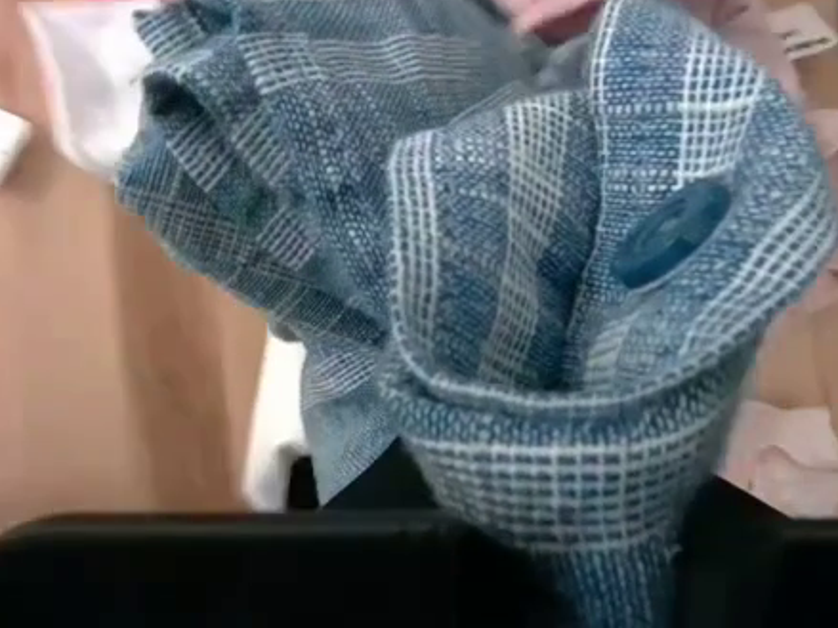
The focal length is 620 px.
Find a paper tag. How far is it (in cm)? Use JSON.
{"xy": [800, 27], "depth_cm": 35.8}
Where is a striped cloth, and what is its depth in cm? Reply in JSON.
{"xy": [502, 178], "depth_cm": 7.7}
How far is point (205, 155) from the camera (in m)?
0.102
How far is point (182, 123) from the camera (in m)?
0.101
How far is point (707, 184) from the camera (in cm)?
7.8
